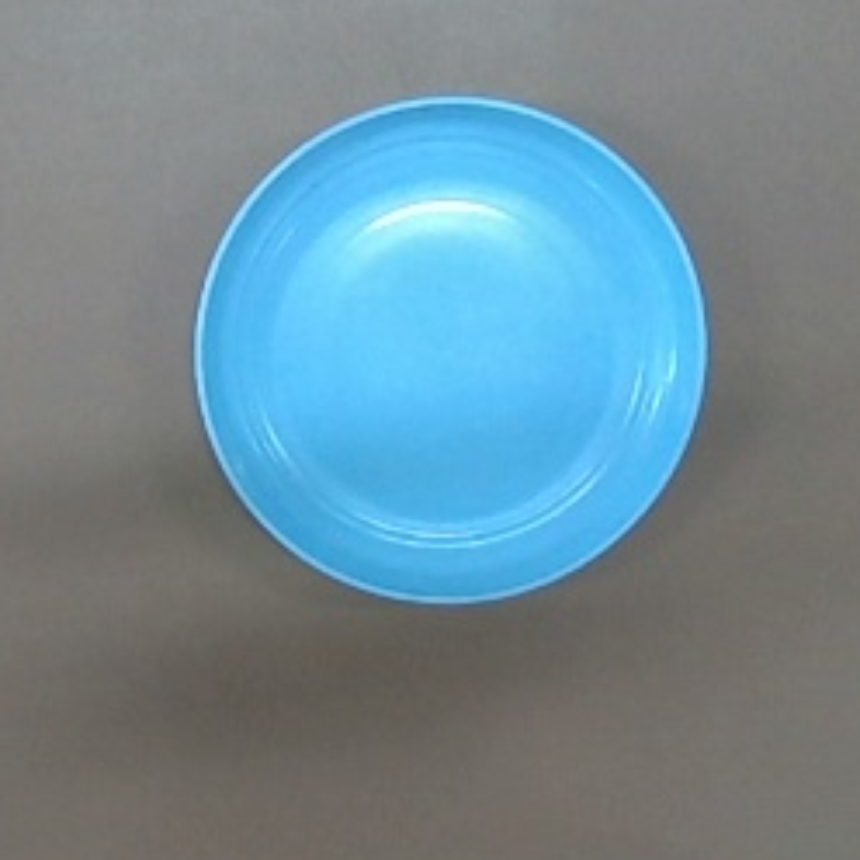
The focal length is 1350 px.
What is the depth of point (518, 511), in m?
0.550
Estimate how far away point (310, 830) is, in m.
0.590
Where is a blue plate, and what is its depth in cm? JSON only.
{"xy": [452, 341], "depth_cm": 53.6}
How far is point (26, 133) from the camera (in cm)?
52.8
